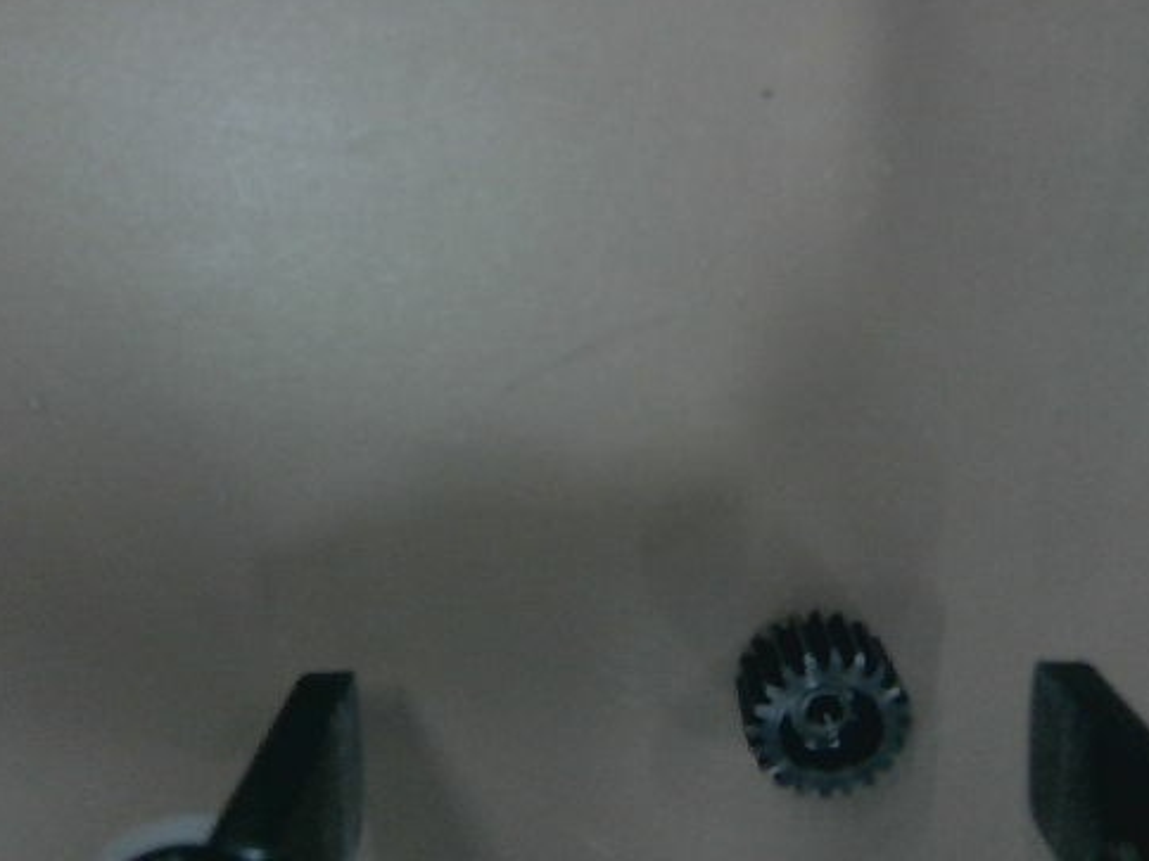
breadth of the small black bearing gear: 2 cm
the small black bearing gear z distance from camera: 15 cm
